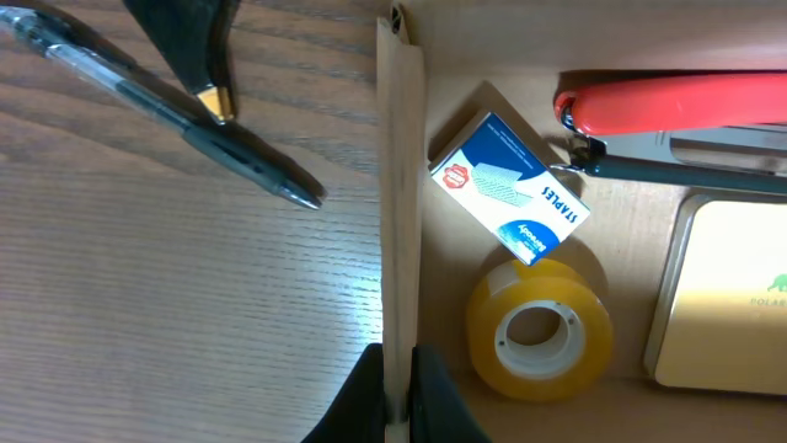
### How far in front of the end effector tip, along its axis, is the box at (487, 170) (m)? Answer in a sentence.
The along-axis distance from the fingertips to the box at (487, 170) works out to 0.056 m.

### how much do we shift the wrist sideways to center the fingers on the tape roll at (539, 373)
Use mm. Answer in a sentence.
Measured sideways from the fingers, the position of the tape roll at (539, 373) is 57 mm to the right.

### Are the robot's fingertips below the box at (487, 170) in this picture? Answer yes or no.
Yes.

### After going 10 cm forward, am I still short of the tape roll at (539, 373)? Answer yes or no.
no

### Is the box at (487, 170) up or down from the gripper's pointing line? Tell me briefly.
You'd move up.

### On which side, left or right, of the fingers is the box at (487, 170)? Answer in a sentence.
To center on the box at (487, 170), the arm must translate right.

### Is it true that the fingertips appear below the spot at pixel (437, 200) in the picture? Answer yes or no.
Yes.

